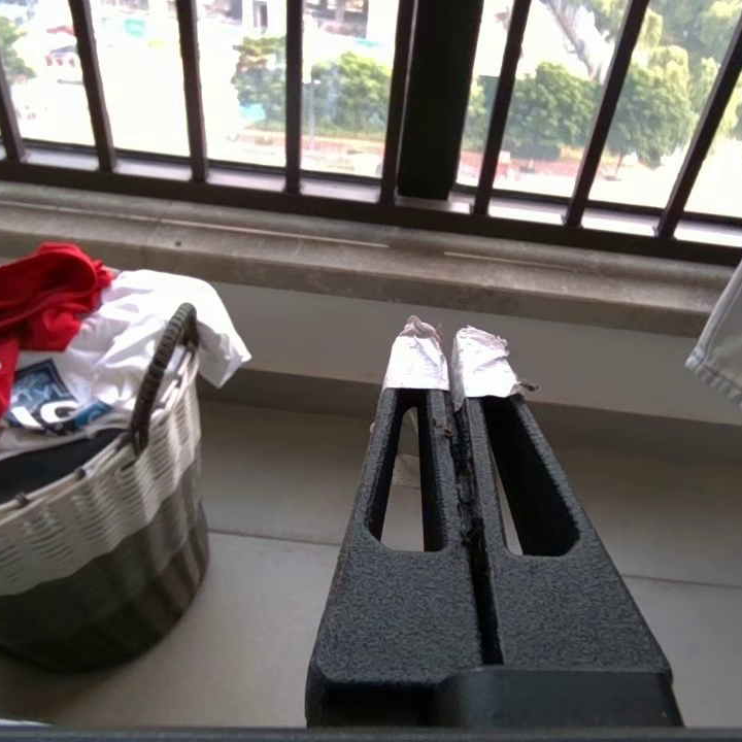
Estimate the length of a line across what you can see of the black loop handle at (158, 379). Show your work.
Actual size ≈ 12.4 cm
Edge pixels: (130, 437), (194, 308)
Size in the image = √((194 − 130)² + (437 − 308)²) = 144 px
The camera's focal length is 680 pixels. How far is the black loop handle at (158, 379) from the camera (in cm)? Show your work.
Depth = focal length × actual size / size in the image = 680 × 12.4 / 144 = 58.6 cm
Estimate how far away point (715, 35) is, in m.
0.787
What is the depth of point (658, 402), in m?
0.997
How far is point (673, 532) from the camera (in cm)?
95.6
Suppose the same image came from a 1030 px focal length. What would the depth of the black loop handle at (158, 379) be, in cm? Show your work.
Depth = focal length × actual size / size in the image = 1030 × 12.4 / 144 = 88.7 cm
